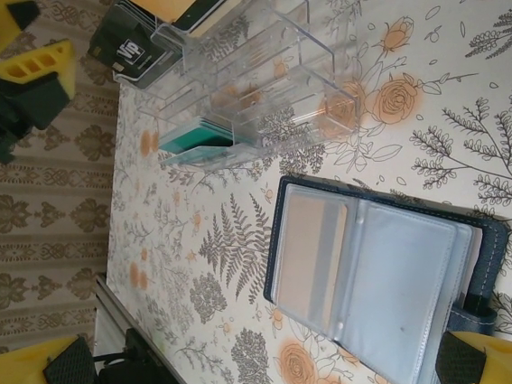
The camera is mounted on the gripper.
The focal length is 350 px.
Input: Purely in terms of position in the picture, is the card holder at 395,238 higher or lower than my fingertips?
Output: Higher.
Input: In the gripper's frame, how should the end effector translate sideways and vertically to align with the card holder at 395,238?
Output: Right: 75 mm and down: 24 mm.
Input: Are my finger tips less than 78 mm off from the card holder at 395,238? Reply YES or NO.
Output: NO.
